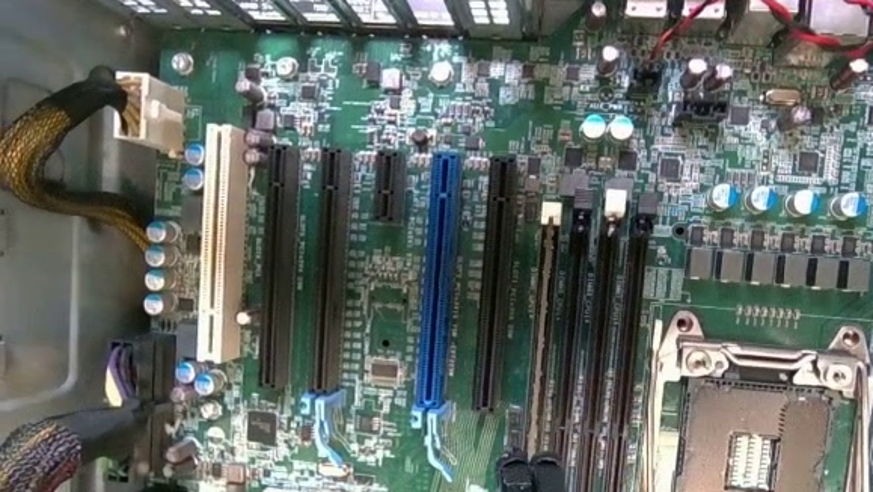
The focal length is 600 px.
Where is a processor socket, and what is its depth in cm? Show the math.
Location: (754, 450)
Opposite edges: (642, 432), (870, 453)
Size in the image = sqrt((870 - 642)^2 + (453 - 432)^2) = 229 px
Physical size: about 7.6 cm
Distance from the camera = focal length * physical size / size in the image = 600 * 7.6 / 229 = 19.9 cm
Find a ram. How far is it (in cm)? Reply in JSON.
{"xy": [542, 329], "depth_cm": 21.2}
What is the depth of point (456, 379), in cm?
22.1
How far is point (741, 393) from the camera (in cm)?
20.8
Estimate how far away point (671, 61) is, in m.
0.20
